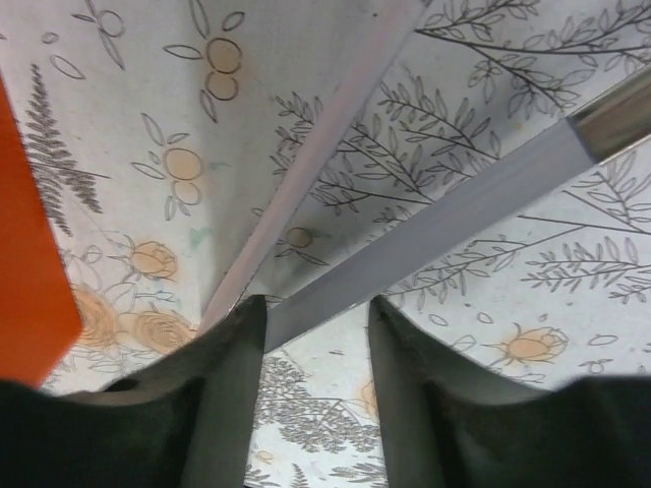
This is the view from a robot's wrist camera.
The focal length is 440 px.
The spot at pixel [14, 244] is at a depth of 14.5 centimeters.
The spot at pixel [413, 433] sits 7.2 centimeters from the camera.
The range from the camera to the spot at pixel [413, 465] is 7.3 centimeters.
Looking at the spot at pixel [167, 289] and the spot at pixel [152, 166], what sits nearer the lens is the spot at pixel [152, 166].
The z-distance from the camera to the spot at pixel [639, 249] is 12.8 centimeters.
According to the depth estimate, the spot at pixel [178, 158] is 13.6 centimeters from the camera.
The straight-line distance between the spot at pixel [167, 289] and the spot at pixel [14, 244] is 5.2 centimeters.
